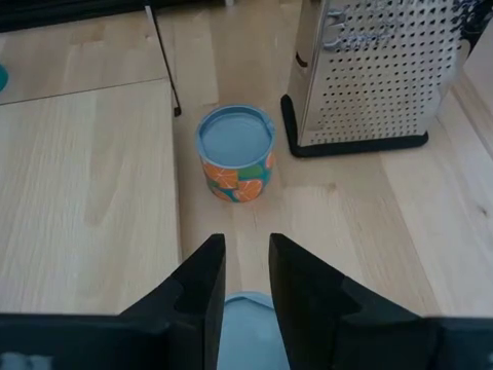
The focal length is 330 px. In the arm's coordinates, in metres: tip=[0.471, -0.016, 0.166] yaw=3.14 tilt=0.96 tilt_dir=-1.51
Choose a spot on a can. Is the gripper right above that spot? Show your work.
Can: at (235, 134)
Spot straight below the gripper: (249, 325)
Offset right in the image ≈ -0.003 m
Offset up in the image ≈ 0.145 m
Image right, in the arm's axes = (cos(yaw), sin(yaw)) = (cos(3.14), sin(3.14)) = (-1.000, 0.002)
Image up, in the arm's axes = (-sin(yaw), cos(yaw)) = (-0.002, -1.000)
Move = offset right × image right + offset up × image up = -0.003 × (-1.000, 0.002) + 0.145 × (-0.002, -1.000) = (0.003, -0.145) m
New position = tip + move = (0.471, -0.016) + (0.003, -0.145) = (0.474, -0.161) m
Length of the move = √(0.003² + (-0.145)²) = 0.145 m
Lined up (within 0.02 m)? 0.145 ≥ 0.02, so no
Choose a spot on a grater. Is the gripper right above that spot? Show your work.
Grater: at (383, 49)
Spot straight below the gripper: (249, 325)
Offset right in the image ≈ 0.103 m
Offset up in the image ≈ 0.162 m
Image right, in the arm's axes = (cos(yaw), sin(yaw)) = (cos(3.14), sin(3.14)) = (-1.000, 0.002)
Image up, in the arm's axes = (-sin(yaw), cos(yaw)) = (-0.002, -1.000)
Move = offset right × image right + offset up × image up = 0.103 × (-1.000, 0.002) + 0.162 × (-0.002, -1.000) = (-0.103, -0.162) m
New position = tip + move = (0.471, -0.016) + (-0.103, -0.162) = (0.368, -0.178) m
Length of the move = √((-0.103)² + (-0.162)²) = 0.192 m
Lined up (within 0.02 m)? 0.192 ≥ 0.02, so no
